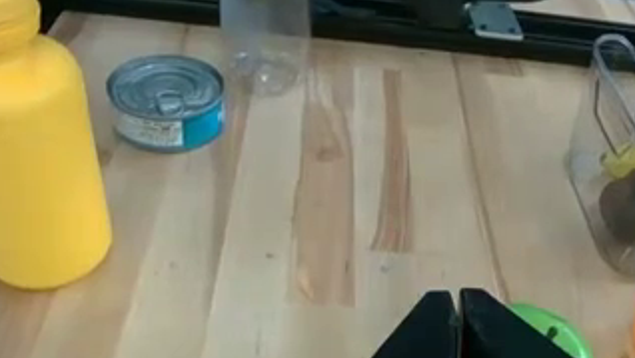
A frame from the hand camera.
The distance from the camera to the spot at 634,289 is 42.8 centimetres.
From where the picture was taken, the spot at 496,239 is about 45.8 centimetres away.
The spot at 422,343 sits 8.1 centimetres from the camera.
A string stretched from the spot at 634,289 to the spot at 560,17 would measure 37.8 centimetres.
